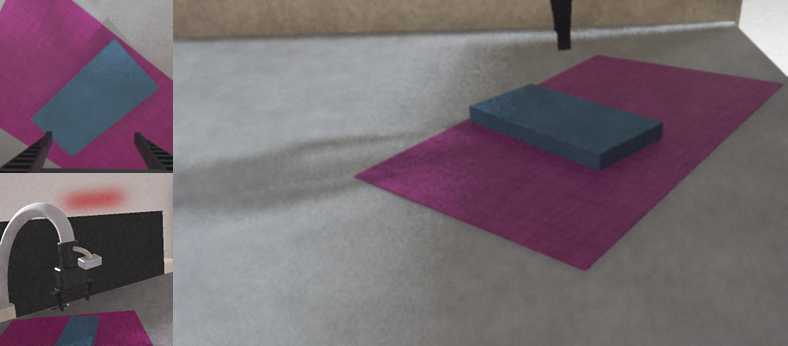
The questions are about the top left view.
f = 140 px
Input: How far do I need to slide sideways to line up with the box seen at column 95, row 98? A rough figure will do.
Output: 9 millimetres to the right
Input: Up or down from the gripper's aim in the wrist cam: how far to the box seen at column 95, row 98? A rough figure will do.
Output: 20 millimetres up
